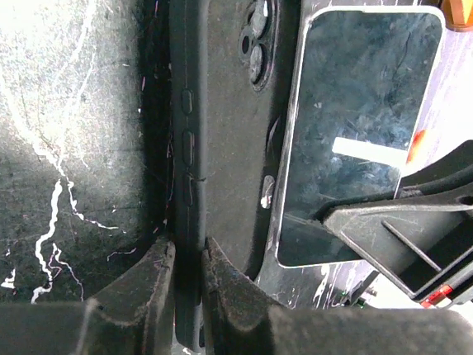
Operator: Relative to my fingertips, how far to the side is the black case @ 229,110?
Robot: Roughly 17 mm to the right.
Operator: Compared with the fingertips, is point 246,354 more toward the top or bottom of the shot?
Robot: Point 246,354 is nearer the bottom of the shot than the fingertips.
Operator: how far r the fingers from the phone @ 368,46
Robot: approx 124 mm
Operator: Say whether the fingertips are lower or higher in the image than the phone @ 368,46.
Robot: The fingertips are lower in the image.
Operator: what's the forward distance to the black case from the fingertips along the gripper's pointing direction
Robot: 34 mm from the fingertips.
